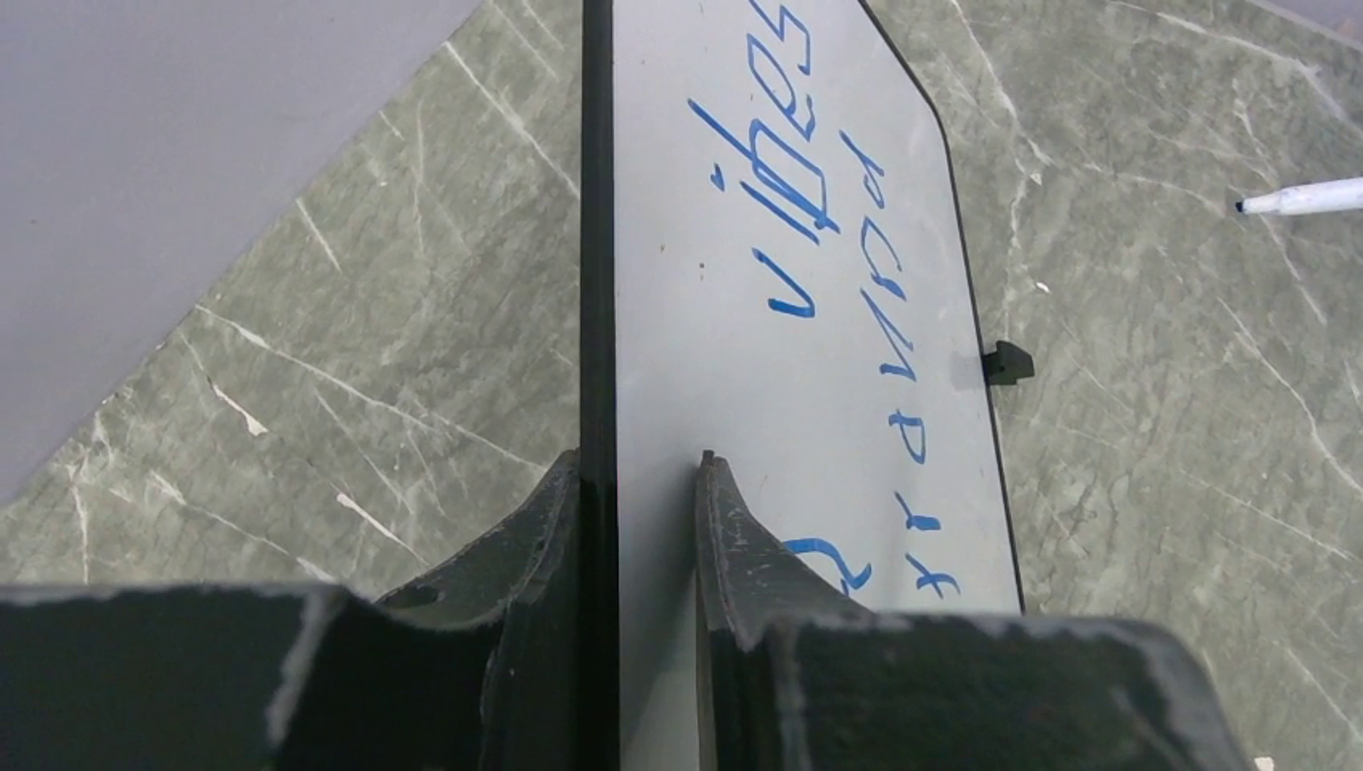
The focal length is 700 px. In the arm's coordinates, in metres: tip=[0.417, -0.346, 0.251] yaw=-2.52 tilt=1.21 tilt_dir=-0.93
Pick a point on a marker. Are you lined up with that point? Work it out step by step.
Marker: pixel (1326, 196)
Spot straight below the gripper: (651, 471)
Gap right in the picture: about 0.184 m
Gap up in the picture: about 0.081 m
Picture right, in the arm's axes = (cos(yaw), sin(yaw)) = (cos(-2.52), sin(-2.52)) = (-0.813, -0.582)
Picture up, in the arm's axes = (-sin(yaw), cos(yaw)) = (0.582, -0.813)
Move = gap right * picture right + gap up * picture up = 0.184 * (-0.813, -0.582) + 0.081 * (0.582, -0.813) = (-0.102, -0.173) m
Goal = tip + move = (0.417, -0.346) + (-0.102, -0.173) = (0.315, -0.519) m
Distance to move = sqrt((-0.102)^2 + (-0.173)^2) = 0.201 m
Lined up (within 0.02 m)? 0.201 >= 0.02, so no
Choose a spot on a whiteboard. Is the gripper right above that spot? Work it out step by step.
Whiteboard: pixel (798, 328)
Spot straight below the gripper: (651, 471)
Gap right in the picture: about 0.038 m
Gap up in the picture: about 0.049 m
Picture right, in the arm's axes = (cos(yaw), sin(yaw)) = (cos(-2.52), sin(-2.52)) = (-0.813, -0.582)
Picture up, in the arm's axes = (-sin(yaw), cos(yaw)) = (0.582, -0.813)
Move = gap right * picture right + gap up * picture up = 0.038 * (-0.813, -0.582) + 0.049 * (0.582, -0.813) = (-0.002, -0.062) m
Goal = tip + move = (0.417, -0.346) + (-0.002, -0.062) = (0.415, -0.408) m
Distance to move = sqrt((-0.002)^2 + (-0.062)^2) = 0.062 m
Lined up (within 0.02 m)? 0.062 >= 0.02, so no
